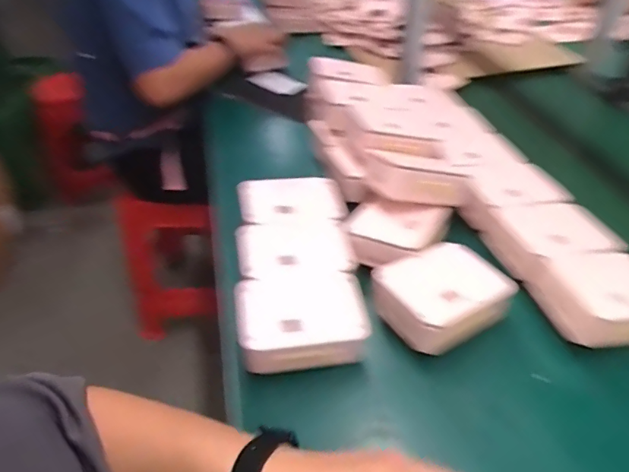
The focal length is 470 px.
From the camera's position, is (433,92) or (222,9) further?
(222,9)

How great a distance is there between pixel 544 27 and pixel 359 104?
850 millimetres

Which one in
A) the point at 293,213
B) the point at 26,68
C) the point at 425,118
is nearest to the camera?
the point at 293,213

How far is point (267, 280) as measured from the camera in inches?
21.59

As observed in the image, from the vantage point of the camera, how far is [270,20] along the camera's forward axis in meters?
1.29

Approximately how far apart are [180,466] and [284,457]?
0.329ft

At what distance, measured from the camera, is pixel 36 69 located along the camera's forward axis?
2.24m

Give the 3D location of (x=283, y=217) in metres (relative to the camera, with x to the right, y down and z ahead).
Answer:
(-0.041, -0.025, 0.636)

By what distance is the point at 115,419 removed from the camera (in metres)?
0.39

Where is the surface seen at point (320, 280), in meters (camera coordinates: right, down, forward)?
(0.007, 0.051, 0.544)

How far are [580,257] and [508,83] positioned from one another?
0.68 metres

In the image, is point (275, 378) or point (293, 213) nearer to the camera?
point (275, 378)

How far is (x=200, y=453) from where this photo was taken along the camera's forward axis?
1.231 feet

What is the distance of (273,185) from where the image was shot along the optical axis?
679 mm

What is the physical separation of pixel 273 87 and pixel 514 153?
634 mm

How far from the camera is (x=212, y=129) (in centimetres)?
106.4

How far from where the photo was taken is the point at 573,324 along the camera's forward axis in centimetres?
48.6

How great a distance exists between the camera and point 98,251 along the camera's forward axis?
1864mm

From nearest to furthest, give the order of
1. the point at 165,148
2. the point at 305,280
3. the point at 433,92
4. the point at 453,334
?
the point at 453,334 < the point at 305,280 < the point at 433,92 < the point at 165,148

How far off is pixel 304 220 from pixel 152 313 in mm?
1061

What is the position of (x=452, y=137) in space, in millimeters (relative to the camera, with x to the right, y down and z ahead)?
(223, -160, 757)

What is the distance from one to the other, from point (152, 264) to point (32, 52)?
3.586 ft

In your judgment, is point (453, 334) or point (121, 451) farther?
point (453, 334)
